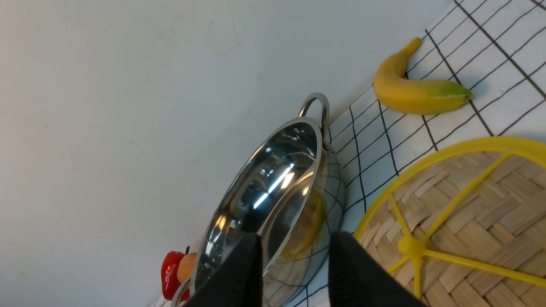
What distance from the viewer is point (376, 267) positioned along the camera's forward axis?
0.303 ft

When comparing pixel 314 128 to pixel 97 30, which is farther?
pixel 97 30

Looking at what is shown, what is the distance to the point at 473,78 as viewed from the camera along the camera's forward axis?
0.393 metres

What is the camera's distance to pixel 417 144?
1.343 ft

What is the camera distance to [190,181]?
696 mm

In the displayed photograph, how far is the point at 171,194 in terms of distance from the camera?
2.338 ft

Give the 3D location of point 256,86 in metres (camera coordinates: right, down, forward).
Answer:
(-0.038, -0.113, 0.590)

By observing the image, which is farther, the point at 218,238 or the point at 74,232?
the point at 74,232

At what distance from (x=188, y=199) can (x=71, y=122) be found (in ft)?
0.762

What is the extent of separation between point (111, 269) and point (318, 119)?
1.862 feet

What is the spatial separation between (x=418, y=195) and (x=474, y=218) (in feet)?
0.213

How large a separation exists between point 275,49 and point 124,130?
28.4cm

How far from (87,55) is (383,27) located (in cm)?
42.4

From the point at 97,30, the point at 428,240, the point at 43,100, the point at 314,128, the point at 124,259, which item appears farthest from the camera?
the point at 124,259

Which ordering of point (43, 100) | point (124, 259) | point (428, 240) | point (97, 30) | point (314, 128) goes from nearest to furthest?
point (428, 240) → point (314, 128) → point (97, 30) → point (43, 100) → point (124, 259)

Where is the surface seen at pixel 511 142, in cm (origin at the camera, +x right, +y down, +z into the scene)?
(17.3, -1.3, 29.2)

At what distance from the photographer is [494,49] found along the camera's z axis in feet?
1.278

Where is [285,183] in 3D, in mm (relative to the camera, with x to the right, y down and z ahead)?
(6, 35, 583)

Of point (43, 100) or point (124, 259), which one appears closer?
point (43, 100)

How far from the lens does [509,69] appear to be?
1.172 feet

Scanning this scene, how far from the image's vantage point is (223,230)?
23.53 inches

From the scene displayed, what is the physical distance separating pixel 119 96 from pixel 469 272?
542 mm

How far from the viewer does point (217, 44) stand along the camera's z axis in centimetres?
55.4
